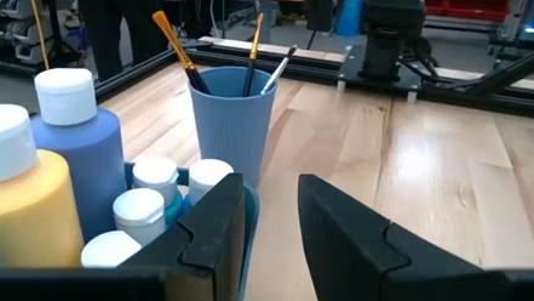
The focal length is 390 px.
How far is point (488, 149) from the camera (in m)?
0.471
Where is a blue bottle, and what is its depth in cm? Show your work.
Position in the image: (76, 129)
Edge pixels: (46, 70), (112, 201)
Span in the image = √((112 - 46)² + (201 - 70)²) = 147 px
True span ≈ 7.8 cm
Depth = focal length × true span / span in the image = 390 × 7.8 / 147 = 20.7 cm
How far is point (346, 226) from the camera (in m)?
0.073
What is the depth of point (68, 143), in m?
0.195
